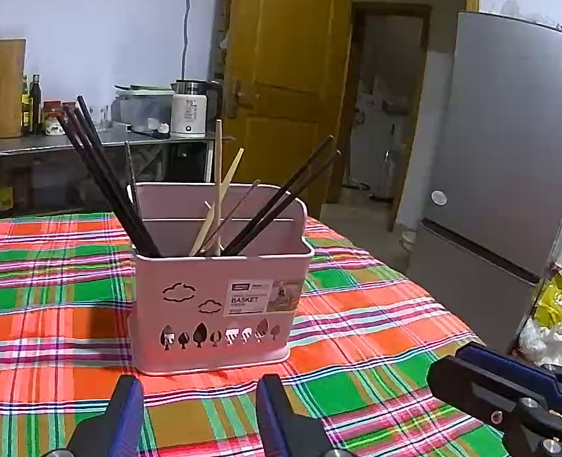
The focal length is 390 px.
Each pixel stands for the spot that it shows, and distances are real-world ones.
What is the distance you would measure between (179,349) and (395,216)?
10.565 feet

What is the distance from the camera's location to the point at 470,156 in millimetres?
1170

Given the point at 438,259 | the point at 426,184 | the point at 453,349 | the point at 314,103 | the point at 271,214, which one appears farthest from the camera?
the point at 426,184

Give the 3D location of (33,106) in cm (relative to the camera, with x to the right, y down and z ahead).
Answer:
(-100.0, -55.9, 134.7)

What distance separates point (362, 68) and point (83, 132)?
3.882 metres

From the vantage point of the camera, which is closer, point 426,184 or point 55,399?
point 55,399

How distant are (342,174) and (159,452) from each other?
142.63 inches

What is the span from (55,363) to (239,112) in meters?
1.608

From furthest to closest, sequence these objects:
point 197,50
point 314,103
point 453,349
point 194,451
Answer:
point 314,103 → point 197,50 → point 453,349 → point 194,451

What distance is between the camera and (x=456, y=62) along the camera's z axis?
114.5 cm

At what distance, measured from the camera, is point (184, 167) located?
1.815m

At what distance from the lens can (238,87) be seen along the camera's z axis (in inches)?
66.78

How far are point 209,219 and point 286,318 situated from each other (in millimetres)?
110

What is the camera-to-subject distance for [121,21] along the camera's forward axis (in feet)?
5.009

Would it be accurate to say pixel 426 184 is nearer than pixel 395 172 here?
Yes

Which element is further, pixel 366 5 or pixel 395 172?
pixel 395 172

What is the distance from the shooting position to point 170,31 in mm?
1721

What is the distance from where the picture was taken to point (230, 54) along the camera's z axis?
161.5 cm

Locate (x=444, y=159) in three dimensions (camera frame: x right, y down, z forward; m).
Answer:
(0.567, -0.248, 1.244)

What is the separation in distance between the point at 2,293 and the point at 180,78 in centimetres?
174.0

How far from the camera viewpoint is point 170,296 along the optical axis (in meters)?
0.283

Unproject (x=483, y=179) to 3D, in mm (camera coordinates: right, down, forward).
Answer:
(669, -178, 1146)

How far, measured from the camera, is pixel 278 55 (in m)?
1.793
